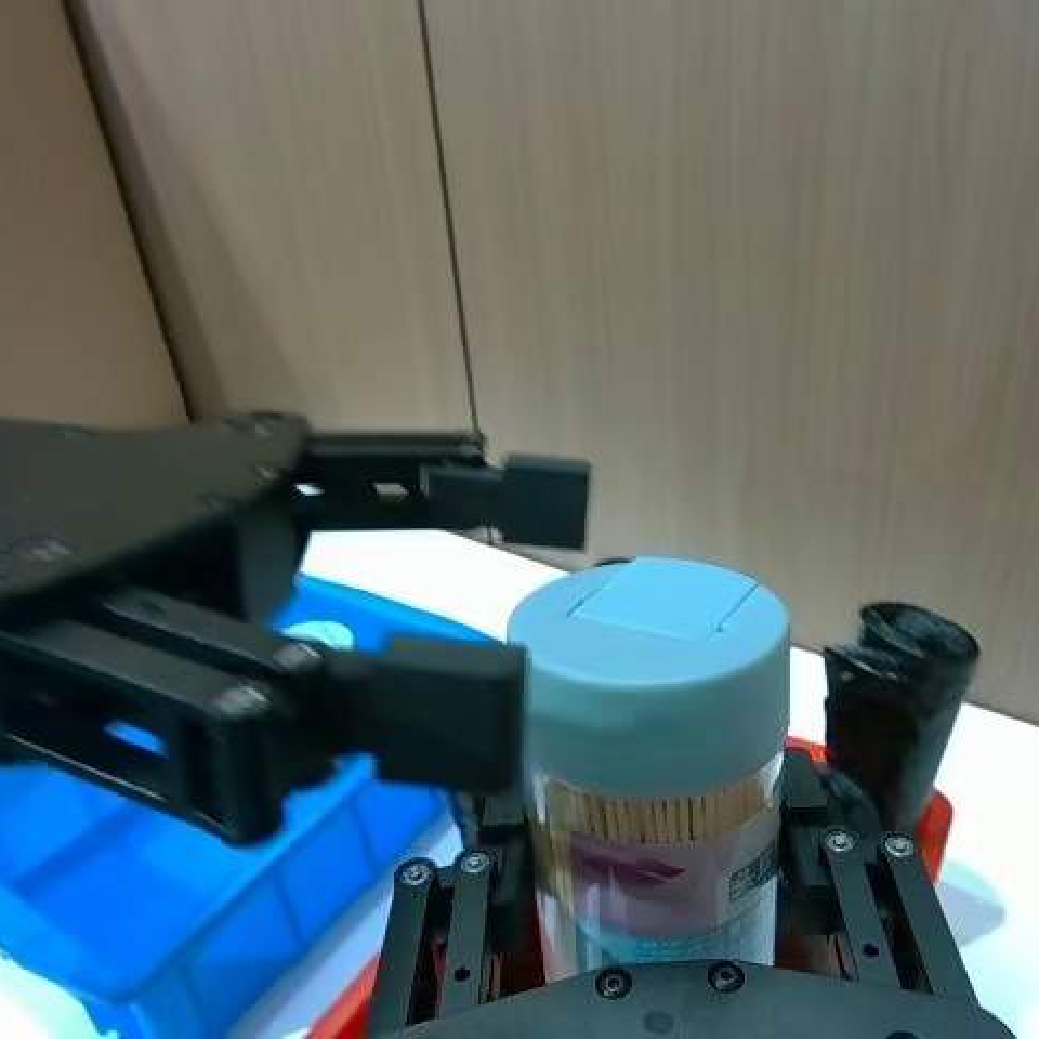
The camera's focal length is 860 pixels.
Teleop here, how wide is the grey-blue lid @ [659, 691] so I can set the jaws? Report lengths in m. 0.039 m.
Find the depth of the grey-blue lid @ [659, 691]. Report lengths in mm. 116 mm.
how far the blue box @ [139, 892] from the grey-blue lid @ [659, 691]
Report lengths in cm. 42.8 cm.
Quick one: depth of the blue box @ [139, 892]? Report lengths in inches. 16.6 in.
